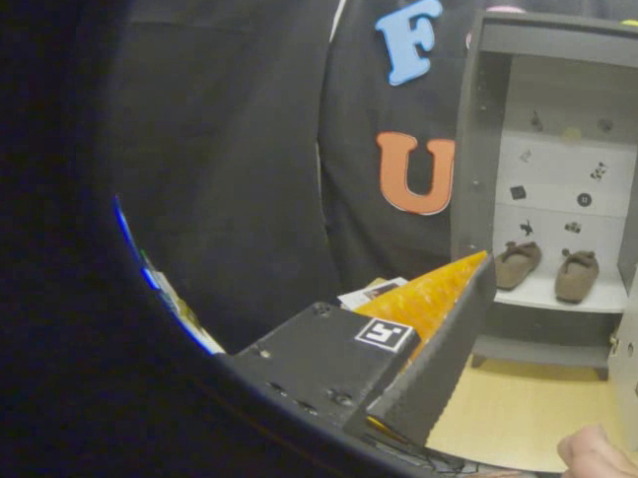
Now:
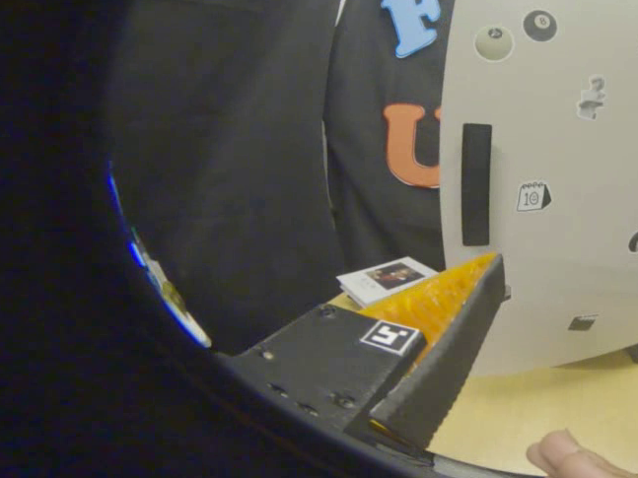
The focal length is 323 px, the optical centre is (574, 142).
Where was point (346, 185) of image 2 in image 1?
[340, 206]
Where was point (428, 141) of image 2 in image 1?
[420, 171]
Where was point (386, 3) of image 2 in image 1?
[380, 25]
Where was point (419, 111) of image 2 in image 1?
[412, 142]
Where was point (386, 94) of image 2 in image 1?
[379, 120]
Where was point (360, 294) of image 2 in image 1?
hidden
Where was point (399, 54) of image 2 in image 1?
[393, 81]
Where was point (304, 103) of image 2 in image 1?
[298, 126]
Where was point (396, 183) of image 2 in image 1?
[390, 208]
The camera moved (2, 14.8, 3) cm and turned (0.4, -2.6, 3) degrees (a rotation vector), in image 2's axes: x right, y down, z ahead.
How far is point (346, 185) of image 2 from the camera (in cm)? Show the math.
In image 1: (340, 206)
Lens distortion: too large to triangulate
Depth by eye ≈ 99.9 cm
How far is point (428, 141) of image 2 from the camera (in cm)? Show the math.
In image 1: (420, 171)
Lens distortion: too large to triangulate
Depth by eye ≈ 100.2 cm
